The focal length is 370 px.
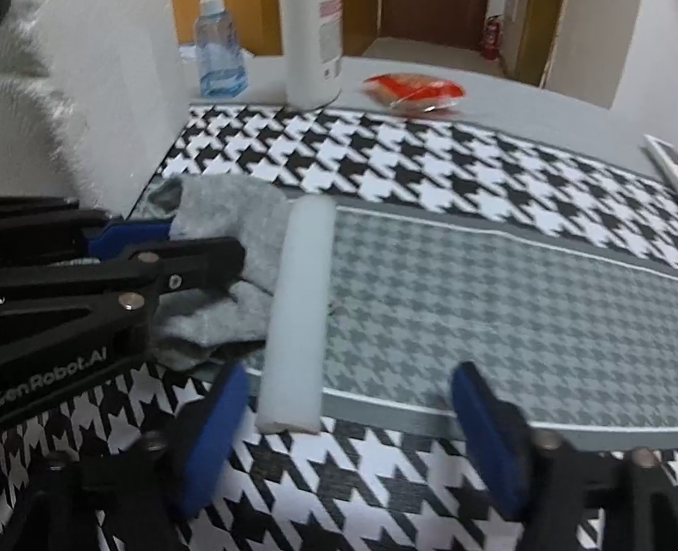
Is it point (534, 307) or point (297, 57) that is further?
point (297, 57)

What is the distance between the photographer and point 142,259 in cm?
10.3

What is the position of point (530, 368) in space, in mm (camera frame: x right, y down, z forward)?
(80, 39, 136)

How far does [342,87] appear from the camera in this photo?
0.323 m

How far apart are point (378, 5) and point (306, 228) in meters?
3.726

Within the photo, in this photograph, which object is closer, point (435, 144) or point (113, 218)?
point (113, 218)

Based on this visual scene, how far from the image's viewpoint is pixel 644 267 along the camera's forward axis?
0.559 feet

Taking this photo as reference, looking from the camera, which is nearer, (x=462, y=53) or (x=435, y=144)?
(x=435, y=144)

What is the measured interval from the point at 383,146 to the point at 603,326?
183 millimetres

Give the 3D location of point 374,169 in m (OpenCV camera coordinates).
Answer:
(0.022, -0.068, 0.228)

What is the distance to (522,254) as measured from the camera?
0.178 meters

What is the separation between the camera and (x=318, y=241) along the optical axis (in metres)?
0.160

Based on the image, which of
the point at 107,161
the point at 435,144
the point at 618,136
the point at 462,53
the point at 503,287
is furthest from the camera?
the point at 462,53

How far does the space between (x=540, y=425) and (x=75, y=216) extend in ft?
0.650

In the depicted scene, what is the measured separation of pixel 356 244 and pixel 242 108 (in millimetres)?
203

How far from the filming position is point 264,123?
0.275 m

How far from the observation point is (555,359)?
0.138m

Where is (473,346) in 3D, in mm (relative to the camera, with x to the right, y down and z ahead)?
(56, 30, 145)

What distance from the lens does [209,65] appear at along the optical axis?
0.299m

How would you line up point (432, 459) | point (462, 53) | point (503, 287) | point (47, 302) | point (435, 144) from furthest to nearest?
point (462, 53)
point (435, 144)
point (503, 287)
point (432, 459)
point (47, 302)

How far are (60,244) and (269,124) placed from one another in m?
0.203

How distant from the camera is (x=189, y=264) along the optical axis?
4.78 inches

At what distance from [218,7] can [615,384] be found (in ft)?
1.321
